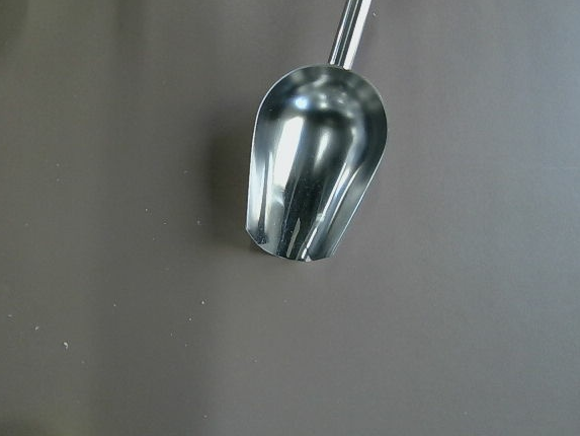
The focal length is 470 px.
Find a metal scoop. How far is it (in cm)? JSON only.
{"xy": [321, 127], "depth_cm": 36.1}
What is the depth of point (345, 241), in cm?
37.2
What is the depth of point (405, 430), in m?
0.357
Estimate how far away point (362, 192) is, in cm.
34.8
